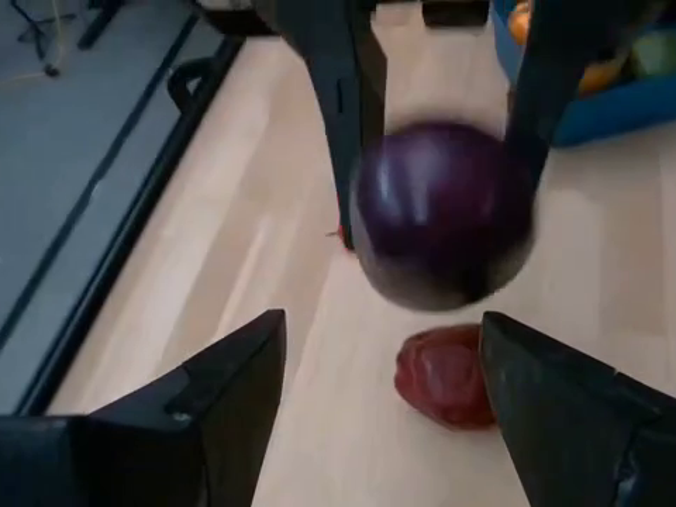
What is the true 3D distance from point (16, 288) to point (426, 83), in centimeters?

Approximately 210.9 centimeters.

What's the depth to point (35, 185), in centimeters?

Approximately 231.4 centimeters.

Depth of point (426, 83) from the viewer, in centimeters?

Approximately 54.8 centimeters.

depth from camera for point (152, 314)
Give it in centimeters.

Approximately 47.1 centimeters.

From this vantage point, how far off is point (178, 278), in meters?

Approximately 0.488 meters.

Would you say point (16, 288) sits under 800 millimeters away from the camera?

No.

